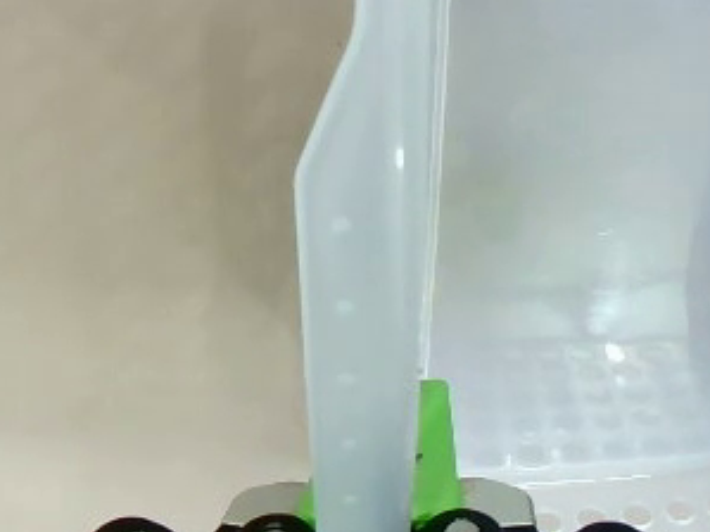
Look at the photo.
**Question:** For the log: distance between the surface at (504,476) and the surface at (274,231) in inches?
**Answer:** around 3.7 inches

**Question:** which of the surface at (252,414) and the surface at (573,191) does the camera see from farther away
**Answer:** the surface at (252,414)

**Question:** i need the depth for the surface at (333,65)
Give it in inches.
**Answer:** around 6.1 inches

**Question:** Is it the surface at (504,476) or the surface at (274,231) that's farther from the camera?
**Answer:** the surface at (504,476)

